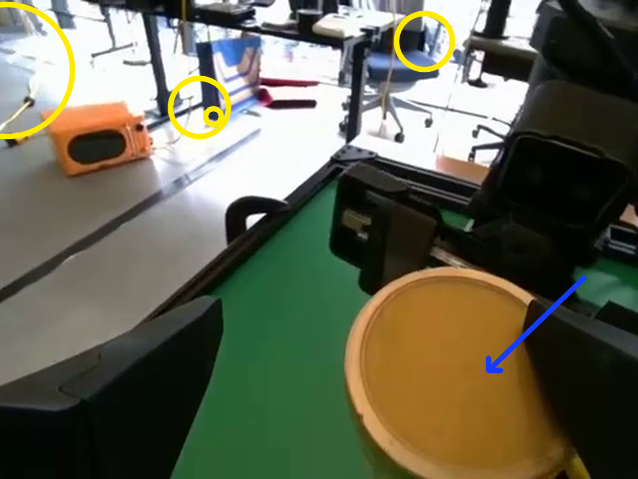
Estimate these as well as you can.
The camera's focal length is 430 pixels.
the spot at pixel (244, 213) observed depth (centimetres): 56
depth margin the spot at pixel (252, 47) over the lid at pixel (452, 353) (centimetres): 297
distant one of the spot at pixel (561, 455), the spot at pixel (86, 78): spot at pixel (86, 78)
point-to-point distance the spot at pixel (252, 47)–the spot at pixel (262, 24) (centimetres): 125
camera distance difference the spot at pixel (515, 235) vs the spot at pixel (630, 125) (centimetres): 3
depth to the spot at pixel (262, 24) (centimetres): 191
